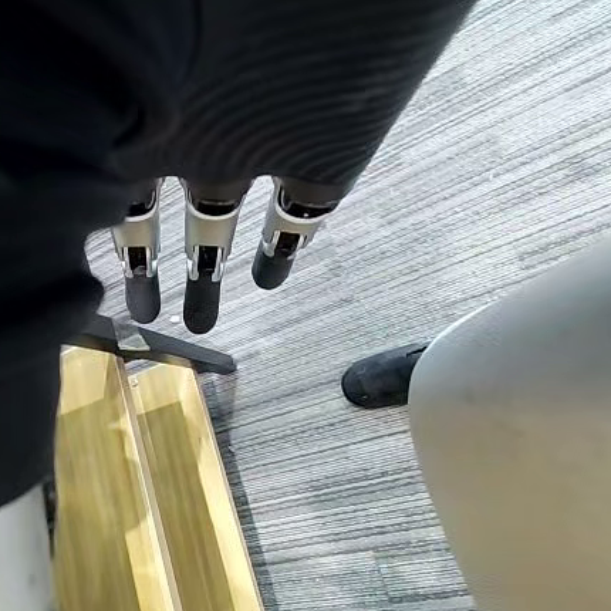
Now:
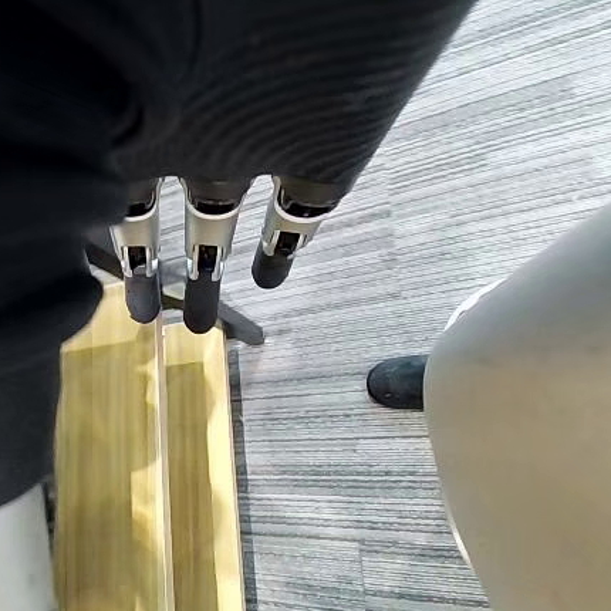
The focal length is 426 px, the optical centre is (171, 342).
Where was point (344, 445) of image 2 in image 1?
[336, 454]
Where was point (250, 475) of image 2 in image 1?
[252, 504]
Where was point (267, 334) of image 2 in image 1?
[238, 360]
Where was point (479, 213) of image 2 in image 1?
[407, 209]
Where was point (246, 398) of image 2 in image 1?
[231, 427]
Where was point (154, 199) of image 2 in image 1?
on the gripper
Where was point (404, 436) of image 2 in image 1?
[391, 434]
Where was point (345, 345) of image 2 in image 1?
[314, 356]
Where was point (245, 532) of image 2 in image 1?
[258, 564]
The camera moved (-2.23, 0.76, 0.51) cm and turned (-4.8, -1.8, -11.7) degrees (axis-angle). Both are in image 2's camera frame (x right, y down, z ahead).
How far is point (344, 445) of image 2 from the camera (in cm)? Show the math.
In image 1: (336, 454)
Lens distortion: small
Corrected for the turn = (336, 454) rotated by (4.8, 1.8, 11.7) degrees = (325, 450)
Parallax in x = 325 − 344 = -19 px
Pixels from centre = 325 − 171 = 154 px
Depth = (focal length × move right − pixels from centre × move ahead) ÷ parallax = (426 × (-2.23) − 154 × 0.51) ÷ (-19) = (-949.98 − 78.54) ÷ (-19) = -1028.52 ÷ (-19) = 54.1 cm
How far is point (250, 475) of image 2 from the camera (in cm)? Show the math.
In image 1: (252, 504)
Lens distortion: small
Corrected for the turn = (252, 504) rotated by (4.8, 1.8, 11.7) degrees = (233, 479)
Parallax in x = 233 − 250 = -17 px
Pixels from centre = 233 − 171 = 62 px
Depth = (focal length × move right − pixels from centre × move ahead) ÷ parallax = (426 × (-2.23) − 62 × 0.51) ÷ (-17) = (-949.98 − 31.62) ÷ (-17) = -981.6 ÷ (-17) = 57.7 cm
